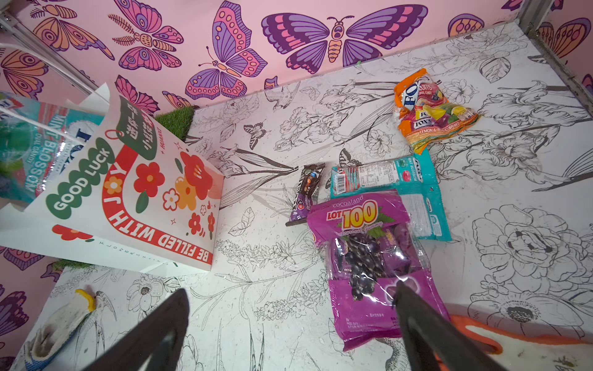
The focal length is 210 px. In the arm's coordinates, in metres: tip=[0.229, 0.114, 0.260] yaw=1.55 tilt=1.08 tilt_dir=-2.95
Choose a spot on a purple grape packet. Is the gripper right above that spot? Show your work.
Purple grape packet: pixel (369, 250)
Spot straight below the gripper: (353, 318)
Error right in the picture ≈ 0.034 m
Error up in the picture ≈ 0.063 m
Picture right, in the arm's axes = (cos(yaw), sin(yaw)) = (cos(1.55), sin(1.55)) = (0.021, 1.000)
Picture up, in the arm's axes = (-sin(yaw), cos(yaw)) = (-1.000, 0.021)
Move = error right × picture right + error up × picture up = 0.034 × (0.021, 1.000) + 0.063 × (-1.000, 0.021) = (-0.062, 0.035) m
Target = tip + move = (0.229, 0.114) + (-0.062, 0.035) = (0.167, 0.149) m
Length of the move = √((-0.062)² + 0.035²) = 0.071 m
Lined up (within 0.02 m)? 0.071 ≥ 0.02, so no
